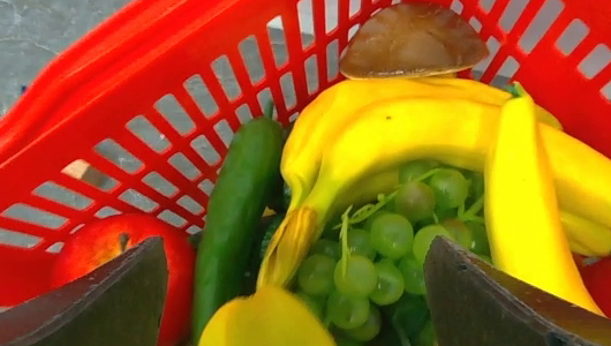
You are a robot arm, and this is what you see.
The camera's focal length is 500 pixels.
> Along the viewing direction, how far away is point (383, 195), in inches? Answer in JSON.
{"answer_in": 9.4}
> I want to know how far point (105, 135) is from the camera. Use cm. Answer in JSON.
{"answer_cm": 21.2}
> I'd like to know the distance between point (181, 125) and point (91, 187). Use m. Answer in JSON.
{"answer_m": 0.054}
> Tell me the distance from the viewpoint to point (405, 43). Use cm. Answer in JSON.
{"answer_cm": 25.0}
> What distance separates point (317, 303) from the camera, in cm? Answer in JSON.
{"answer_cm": 21.9}
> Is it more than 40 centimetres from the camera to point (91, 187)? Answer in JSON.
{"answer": false}
